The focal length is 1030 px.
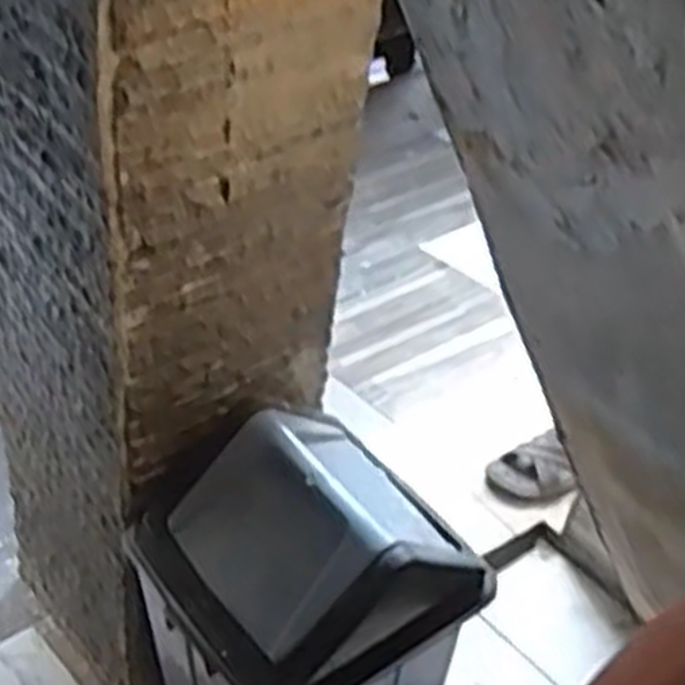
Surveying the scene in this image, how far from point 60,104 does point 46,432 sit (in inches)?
22.42

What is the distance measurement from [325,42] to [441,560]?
532mm

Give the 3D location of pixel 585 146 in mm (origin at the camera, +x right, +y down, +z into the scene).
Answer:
(114, -92, 513)

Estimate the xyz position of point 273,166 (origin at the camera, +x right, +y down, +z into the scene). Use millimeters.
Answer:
(-72, -176, 1047)

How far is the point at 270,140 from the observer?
1026 millimetres

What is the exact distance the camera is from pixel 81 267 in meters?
1.033

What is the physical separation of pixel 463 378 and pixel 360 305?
32.5 centimetres

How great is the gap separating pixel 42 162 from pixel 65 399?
34.3 cm

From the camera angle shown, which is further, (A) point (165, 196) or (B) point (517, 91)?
(A) point (165, 196)

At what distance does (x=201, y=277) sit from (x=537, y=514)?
1.000 metres

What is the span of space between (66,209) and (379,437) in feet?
3.540

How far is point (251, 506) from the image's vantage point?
112.4cm

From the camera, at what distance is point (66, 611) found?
63.80 inches

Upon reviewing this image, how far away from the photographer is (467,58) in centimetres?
53.2

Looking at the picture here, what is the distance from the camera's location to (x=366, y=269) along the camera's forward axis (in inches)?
98.23

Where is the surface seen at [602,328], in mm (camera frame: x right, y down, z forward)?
(169, -8, 706)

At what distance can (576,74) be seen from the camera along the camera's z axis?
465mm

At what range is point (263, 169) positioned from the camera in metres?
1.040

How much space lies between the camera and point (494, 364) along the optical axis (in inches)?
87.24
